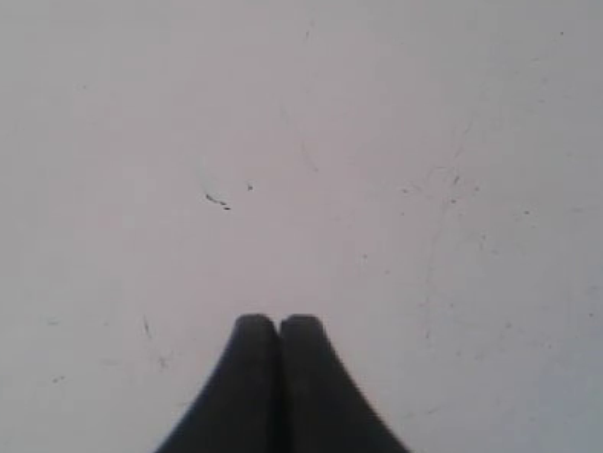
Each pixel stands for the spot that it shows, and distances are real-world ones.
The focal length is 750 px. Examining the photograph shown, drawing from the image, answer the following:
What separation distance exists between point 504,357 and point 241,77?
0.18 m

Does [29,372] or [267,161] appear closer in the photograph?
[29,372]

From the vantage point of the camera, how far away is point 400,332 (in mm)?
268

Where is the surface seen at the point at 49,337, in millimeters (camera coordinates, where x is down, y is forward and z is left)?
(38, 257, 86)

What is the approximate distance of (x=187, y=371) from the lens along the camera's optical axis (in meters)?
0.25

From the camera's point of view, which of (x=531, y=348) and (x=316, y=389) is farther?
(x=531, y=348)

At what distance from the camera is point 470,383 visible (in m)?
0.26

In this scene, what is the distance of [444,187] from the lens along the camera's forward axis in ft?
1.05

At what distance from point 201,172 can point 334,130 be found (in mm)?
66

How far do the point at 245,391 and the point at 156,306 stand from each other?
18.1 cm

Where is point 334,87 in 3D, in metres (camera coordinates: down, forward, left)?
(-0.067, 0.364, -0.016)

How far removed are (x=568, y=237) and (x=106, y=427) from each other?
0.618 feet

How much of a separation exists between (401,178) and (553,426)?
4.58 inches

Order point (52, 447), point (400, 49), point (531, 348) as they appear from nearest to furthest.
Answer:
point (52, 447) < point (531, 348) < point (400, 49)

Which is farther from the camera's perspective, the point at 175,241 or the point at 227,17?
the point at 227,17

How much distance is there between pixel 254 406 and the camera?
89 millimetres

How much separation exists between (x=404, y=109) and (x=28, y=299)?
0.19 metres

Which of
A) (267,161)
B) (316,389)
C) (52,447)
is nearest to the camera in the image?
(316,389)

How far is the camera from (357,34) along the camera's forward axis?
15.66 inches

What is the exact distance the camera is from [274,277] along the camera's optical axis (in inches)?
11.04

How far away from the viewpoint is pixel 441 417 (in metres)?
0.25

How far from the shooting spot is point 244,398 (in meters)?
0.09

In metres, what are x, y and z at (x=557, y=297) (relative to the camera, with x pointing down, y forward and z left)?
(0.026, 0.284, -0.093)
